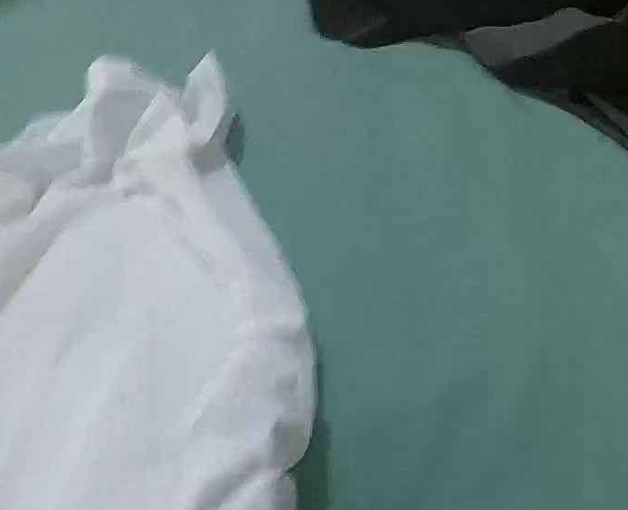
Q: closest to cam between the point at column 319, row 139 and the point at column 271, row 19?
A: the point at column 319, row 139
Q: The point at column 22, row 382 from the point at column 319, row 139, distance? (Unit: inches) Round it.
A: 6 inches
Q: What depth would a depth sensor at the camera report for the point at column 623, row 437? (Unit: inches) Round it.
A: 5 inches
Q: Depth to the point at column 22, row 382, please. (Unit: inches) Round it.
A: 6 inches
Q: Who is nearer to the camera, the point at column 591, row 426 or the point at column 599, row 38?
A: the point at column 591, row 426
Q: How far does the camera sit from the point at column 86, row 371? (Unit: inches) Round it.
A: 6 inches
